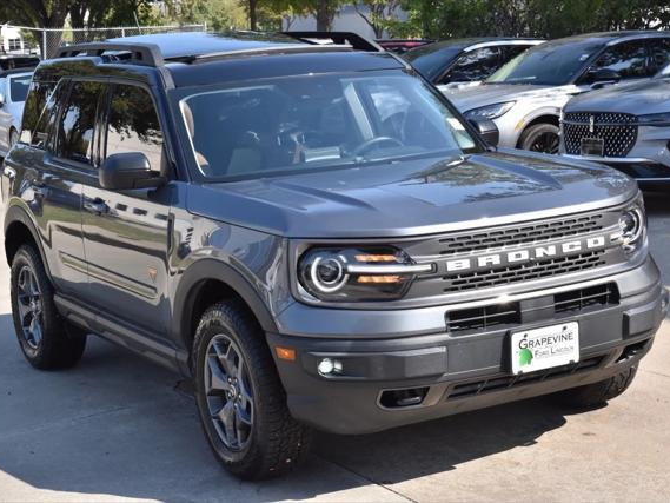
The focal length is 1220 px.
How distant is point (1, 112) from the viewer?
1882 centimetres

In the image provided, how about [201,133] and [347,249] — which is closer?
[347,249]

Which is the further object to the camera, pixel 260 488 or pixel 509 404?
pixel 509 404

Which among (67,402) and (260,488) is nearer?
(260,488)

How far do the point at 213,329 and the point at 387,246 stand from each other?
0.95 meters

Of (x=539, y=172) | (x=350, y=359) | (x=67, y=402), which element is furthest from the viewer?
(x=67, y=402)

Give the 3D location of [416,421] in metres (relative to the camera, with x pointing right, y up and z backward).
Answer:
(0.32, -0.68, -4.84)

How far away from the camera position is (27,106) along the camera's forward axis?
786 cm

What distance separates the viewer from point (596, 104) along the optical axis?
36.8 ft

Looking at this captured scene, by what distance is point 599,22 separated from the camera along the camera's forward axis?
20815mm

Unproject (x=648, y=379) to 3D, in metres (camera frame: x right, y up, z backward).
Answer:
(1.65, -0.67, -6.40)

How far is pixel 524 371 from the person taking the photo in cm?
479

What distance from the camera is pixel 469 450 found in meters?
5.50

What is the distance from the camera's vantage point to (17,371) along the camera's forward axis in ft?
24.3

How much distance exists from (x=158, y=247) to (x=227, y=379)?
79 centimetres

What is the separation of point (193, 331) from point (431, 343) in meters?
1.40

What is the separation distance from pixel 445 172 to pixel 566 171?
544 millimetres

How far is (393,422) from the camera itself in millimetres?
4764

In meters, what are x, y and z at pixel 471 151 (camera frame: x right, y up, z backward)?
(0.68, 0.50, -6.09)

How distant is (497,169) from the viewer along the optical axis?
554cm

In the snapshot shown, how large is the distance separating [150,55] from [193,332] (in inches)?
58.1

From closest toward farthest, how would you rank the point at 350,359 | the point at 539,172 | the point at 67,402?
the point at 350,359 → the point at 539,172 → the point at 67,402

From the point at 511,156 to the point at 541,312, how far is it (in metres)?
1.39
